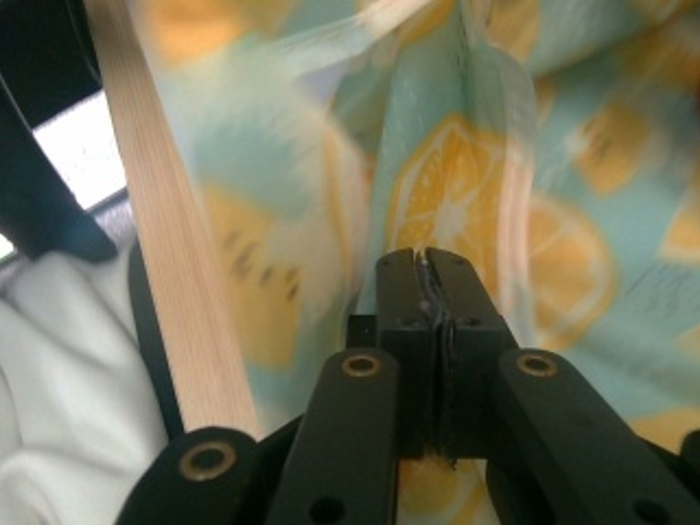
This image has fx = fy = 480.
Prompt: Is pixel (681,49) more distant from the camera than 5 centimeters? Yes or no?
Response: Yes.

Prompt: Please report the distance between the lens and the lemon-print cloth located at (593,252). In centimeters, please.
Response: 11.4 centimeters.

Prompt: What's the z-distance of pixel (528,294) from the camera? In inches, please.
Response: 3.9 inches.

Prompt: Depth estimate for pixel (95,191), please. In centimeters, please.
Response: 122.2 centimeters.

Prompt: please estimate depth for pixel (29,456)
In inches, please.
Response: 7.9 inches.

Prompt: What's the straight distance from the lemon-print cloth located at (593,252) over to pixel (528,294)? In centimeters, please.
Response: 2.9 centimeters.

